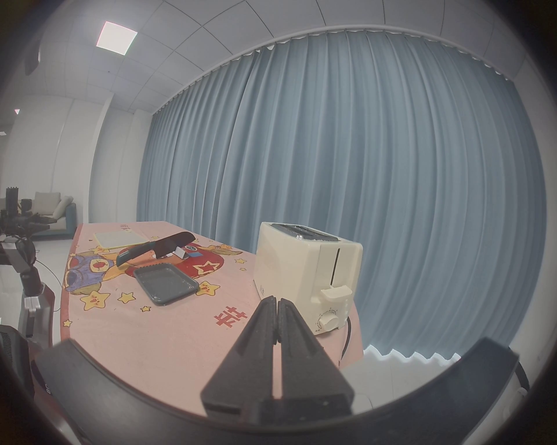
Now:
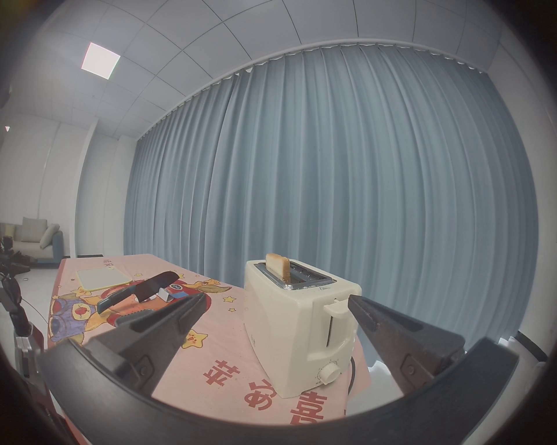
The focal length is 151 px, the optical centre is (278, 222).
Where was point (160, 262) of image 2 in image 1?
[175, 227]
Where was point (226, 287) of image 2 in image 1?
[237, 252]
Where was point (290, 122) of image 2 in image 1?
[310, 102]
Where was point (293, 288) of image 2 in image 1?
[304, 238]
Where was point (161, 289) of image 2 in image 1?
[178, 248]
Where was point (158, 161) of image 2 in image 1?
[174, 135]
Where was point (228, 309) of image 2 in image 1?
[239, 268]
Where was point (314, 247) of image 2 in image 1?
[323, 224]
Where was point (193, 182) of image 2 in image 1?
[209, 156]
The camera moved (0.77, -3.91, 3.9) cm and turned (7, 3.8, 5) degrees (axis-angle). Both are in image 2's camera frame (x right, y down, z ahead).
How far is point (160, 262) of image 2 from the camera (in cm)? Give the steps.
Match in image 1: (175, 227)
Lens distortion: too large to triangulate
Estimated depth ≈ 70.1 cm
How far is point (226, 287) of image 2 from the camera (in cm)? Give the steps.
Match in image 1: (237, 252)
Lens distortion: too large to triangulate
Estimated depth ≈ 51.8 cm
